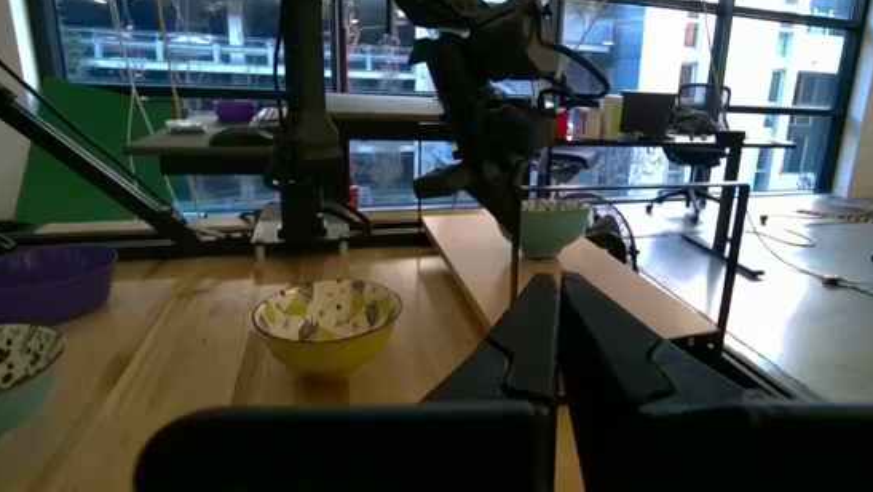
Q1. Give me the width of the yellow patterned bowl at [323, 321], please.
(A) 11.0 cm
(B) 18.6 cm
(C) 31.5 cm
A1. A

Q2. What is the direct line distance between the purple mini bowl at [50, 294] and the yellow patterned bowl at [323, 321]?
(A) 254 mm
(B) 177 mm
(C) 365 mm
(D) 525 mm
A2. A

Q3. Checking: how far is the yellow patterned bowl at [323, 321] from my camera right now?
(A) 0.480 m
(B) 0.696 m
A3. A

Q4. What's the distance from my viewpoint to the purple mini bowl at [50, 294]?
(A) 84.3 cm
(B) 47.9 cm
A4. B

